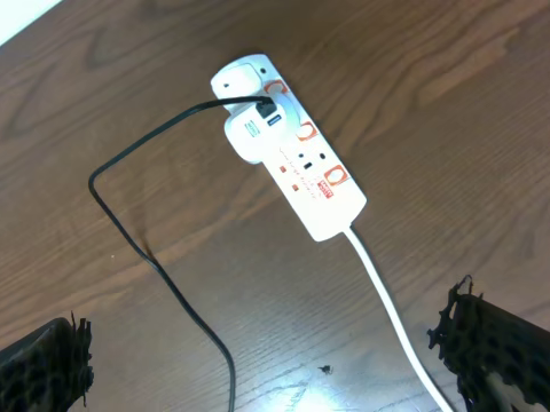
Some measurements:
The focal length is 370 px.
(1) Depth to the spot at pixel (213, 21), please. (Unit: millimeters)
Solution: 424
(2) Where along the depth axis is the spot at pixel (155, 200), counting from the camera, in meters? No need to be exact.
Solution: 0.41
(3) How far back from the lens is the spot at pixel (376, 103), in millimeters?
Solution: 404
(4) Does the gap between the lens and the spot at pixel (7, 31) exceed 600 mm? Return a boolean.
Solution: False
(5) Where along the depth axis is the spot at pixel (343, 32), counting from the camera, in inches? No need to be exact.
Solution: 16
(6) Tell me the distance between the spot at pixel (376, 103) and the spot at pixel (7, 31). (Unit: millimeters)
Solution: 452
